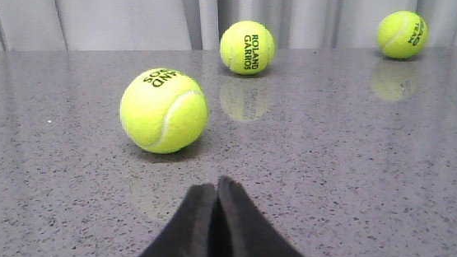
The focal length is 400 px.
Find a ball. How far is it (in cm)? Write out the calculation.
Location: (163, 111)
Edge pixels: (133, 80), (194, 141)
Size in the image = sqrt((194 - 133)^2 + (141 - 80)^2) = 86 px
Physical size ≈ 6.8 cm
Distance from the camera = focal length * physical size / size in the image = 400 * 6.8 / 86 = 31.6 cm
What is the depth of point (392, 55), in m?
0.569
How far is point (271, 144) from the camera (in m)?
0.345
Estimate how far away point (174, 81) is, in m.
0.307
